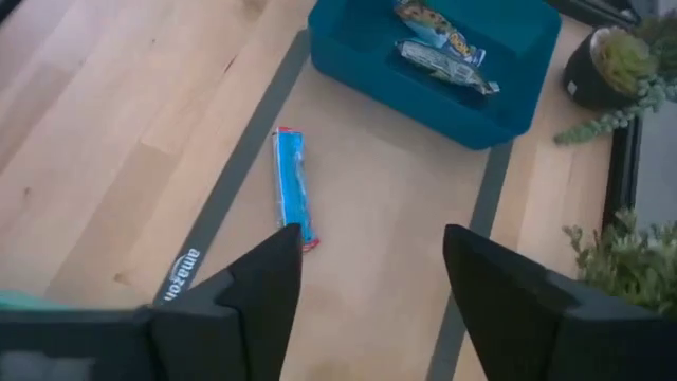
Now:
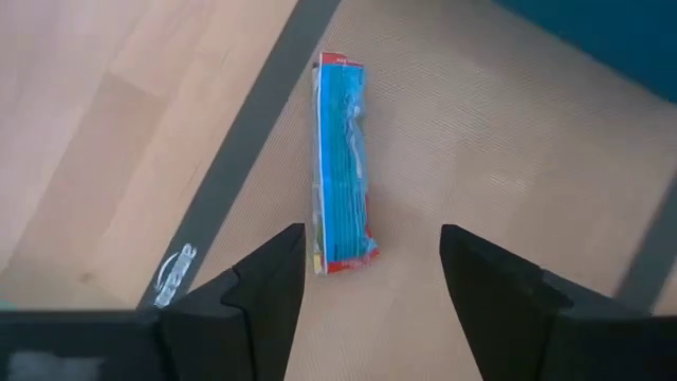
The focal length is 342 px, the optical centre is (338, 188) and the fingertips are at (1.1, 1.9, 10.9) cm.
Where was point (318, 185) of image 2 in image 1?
[280, 202]
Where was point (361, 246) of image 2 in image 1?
[308, 236]
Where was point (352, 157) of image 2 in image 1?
[299, 184]
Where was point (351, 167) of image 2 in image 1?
[299, 190]
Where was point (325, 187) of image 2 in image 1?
[284, 202]
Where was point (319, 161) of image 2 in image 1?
[280, 187]
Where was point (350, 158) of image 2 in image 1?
[298, 184]
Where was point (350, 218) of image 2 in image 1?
[301, 220]
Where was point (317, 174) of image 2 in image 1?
[279, 194]
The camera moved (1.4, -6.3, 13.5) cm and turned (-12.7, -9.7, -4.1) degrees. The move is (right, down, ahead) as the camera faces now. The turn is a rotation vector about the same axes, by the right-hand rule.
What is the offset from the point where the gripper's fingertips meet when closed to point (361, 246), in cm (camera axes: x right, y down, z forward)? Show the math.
In image 1: (308, 236)
Lens distortion: small
Corrected for the turn = (308, 236) rotated by (12.7, 9.7, 4.1) degrees = (366, 160)
Disparity in y = 160 − 246 = -86 px
Pixels from centre = 160 − 188 = -28 px
Depth = (focal length × move down − pixels from centre × move ahead) / disparity = (342 × (-6.3) − (-28) × 13.5) / (-86) = (-2154.6 − (-378)) / (-86) = -1776.6 / (-86) = 20.7 cm
Right of the camera = (x − centre x) × depth / focal length = (361 − 338) × 20.7 / 342 = 1.4 cm
Down from the camera = (y − centre y) × depth / focal length = (246 − 188) × 20.7 / 342 = 3.5 cm
From the fingertips = (right, down, depth) − fingertips = (1.4, 3.5, 20.7) − (1.1, 1.9, 10.9) = (0.3, 1.6, 9.8) cm
If I closed now, would that point be between the fingertips? no
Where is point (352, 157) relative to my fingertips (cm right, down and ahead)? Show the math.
In image 1: (299, 184)
Lens distortion: small
Corrected for the turn = (299, 184) rotated by (12.7, 9.7, 4.1) degrees = (360, 106)
Disparity in y = 106 − 157 = -51 px
Pixels from centre = 106 − 188 = -82 px
Depth = (focal length × move down − pixels from centre × move ahead) / disparity = (342 × (-6.3) − (-82) × 13.5) / (-51) = (-2154.6 − (-1107)) / (-51) = -1047.6 / (-51) = 20.5 cm
Right of the camera = (x − centre x) × depth / focal length = (352 − 338) × 20.5 / 342 = 0.8 cm
Down from the camera = (y − centre y) × depth / focal length = (157 − 188) × 20.5 / 342 = -1.9 cm
From the fingertips = (right, down, depth) − fingertips = (0.8, -1.9, 20.5) − (1.1, 1.9, 10.9) = (-0.3, -3.8, 9.6) cm
If I closed now, would that point be between the fingertips? no
